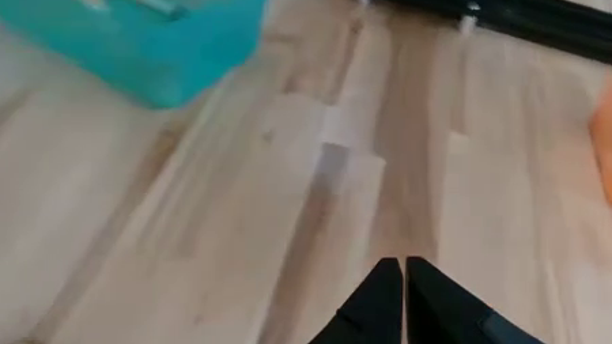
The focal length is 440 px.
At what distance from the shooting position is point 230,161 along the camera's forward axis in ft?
0.96

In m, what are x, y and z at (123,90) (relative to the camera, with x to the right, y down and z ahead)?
(-0.121, -0.054, 0.317)

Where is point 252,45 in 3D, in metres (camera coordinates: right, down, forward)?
(-0.040, -0.098, 0.357)

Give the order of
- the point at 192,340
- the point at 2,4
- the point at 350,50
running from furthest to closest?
1. the point at 350,50
2. the point at 2,4
3. the point at 192,340

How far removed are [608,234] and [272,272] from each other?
0.765 feet

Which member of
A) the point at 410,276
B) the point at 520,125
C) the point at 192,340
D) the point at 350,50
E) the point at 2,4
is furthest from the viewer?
the point at 350,50

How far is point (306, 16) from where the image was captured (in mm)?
417

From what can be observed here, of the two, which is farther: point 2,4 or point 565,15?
point 565,15

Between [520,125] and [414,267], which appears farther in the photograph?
[520,125]

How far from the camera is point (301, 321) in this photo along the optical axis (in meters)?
0.23

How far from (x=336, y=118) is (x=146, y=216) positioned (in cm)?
14.7

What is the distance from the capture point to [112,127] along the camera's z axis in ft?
0.99

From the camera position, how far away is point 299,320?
0.745 ft

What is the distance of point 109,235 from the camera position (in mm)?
251

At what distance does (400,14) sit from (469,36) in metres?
0.07

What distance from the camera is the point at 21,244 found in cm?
24.3

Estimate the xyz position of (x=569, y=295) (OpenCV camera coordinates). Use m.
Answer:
(0.162, 0.076, 0.249)

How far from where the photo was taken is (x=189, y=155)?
293mm

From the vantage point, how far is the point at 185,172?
0.934 feet

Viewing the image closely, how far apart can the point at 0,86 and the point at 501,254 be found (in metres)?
0.34

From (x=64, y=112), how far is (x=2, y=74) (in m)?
0.06

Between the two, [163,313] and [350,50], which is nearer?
[163,313]
